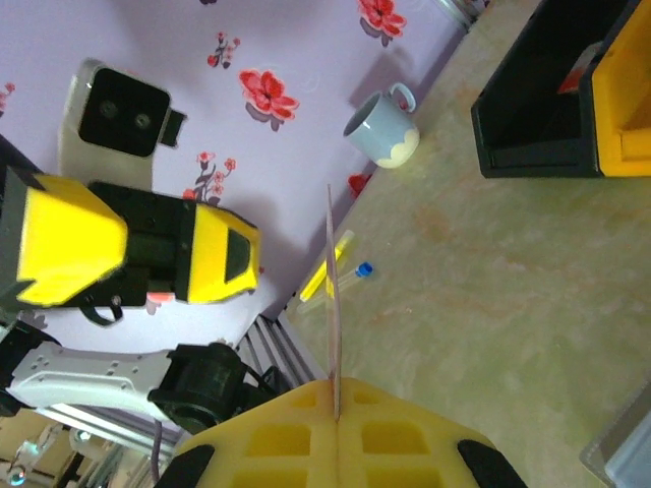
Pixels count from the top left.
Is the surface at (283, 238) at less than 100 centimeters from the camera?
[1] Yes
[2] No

1

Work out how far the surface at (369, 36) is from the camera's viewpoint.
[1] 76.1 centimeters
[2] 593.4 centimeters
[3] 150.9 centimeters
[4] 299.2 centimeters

1

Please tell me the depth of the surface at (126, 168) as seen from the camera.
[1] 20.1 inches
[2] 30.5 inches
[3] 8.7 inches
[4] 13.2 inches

3

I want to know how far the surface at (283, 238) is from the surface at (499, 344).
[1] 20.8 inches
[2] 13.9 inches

1

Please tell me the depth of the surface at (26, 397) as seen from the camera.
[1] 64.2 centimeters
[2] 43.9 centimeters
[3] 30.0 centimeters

2

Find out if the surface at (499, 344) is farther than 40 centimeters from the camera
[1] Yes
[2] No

2

